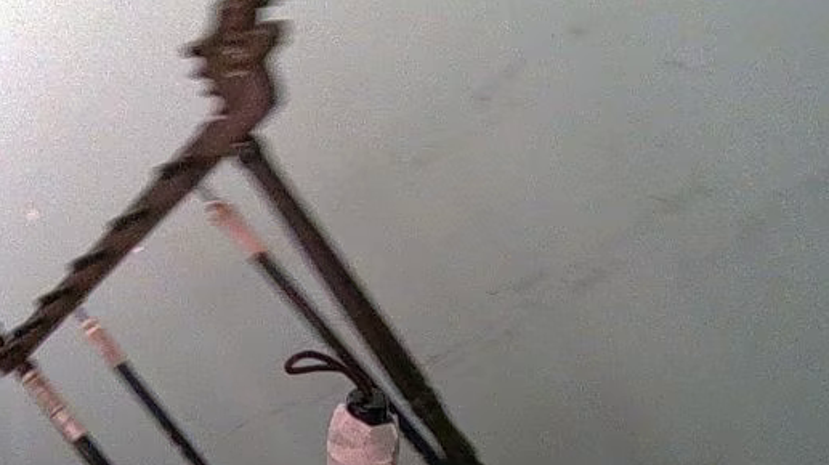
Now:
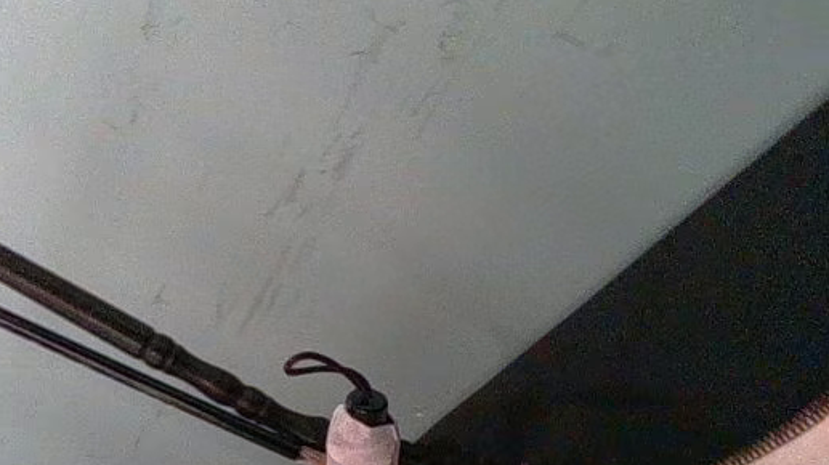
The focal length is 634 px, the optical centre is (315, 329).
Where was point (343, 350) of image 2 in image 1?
[485, 433]
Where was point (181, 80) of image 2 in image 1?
[482, 152]
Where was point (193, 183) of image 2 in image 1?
[437, 238]
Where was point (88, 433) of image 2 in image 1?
[200, 397]
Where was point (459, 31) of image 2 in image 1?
[765, 221]
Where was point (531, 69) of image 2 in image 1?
[813, 280]
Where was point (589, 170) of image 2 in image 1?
[816, 386]
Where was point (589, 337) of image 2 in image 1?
out of view
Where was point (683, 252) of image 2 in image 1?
out of view
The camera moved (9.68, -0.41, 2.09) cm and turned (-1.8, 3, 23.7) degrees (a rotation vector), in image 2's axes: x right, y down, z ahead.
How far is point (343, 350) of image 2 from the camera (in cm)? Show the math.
In image 1: (485, 433)
Lens distortion: small
Without the rotation = (485, 433) rotated by (1.8, -3, -23.7) degrees = (473, 343)
Parallax in x = 473 - 343 = 130 px
Pixels from centre = 473 - 315 = 158 px
Depth = (focal length * move right - pixels from centre * move ahead) / parallax = (634 * 9.68 - 158 * 2.09) / 130 = (6137.12 - 330.22) / 130 = 5806.9 / 130 = 44.7 cm
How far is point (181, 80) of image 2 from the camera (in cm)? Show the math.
In image 1: (482, 152)
Lens distortion: small
Without the rotation = (482, 152) rotated by (1.8, -3, -23.7) degrees = (361, 87)
Parallax in x = 361 - 181 = 180 px
Pixels from centre = 361 - 315 = 46 px
Depth = (focal length * move right - pixels from centre * move ahead) / parallax = (634 * 9.68 - 46 * 2.09) / 180 = (6137.12 - 96.14) / 180 = 6040.98 / 180 = 33.6 cm
